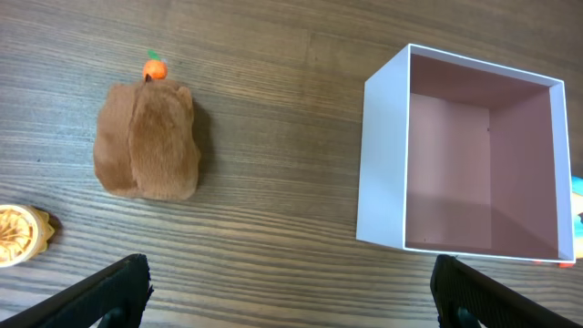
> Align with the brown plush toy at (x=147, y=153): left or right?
left
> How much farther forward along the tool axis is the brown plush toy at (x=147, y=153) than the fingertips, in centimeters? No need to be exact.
13
